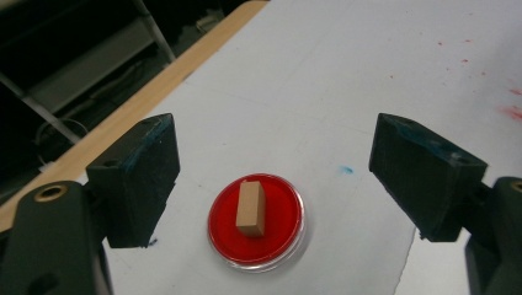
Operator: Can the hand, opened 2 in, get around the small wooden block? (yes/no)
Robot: Yes
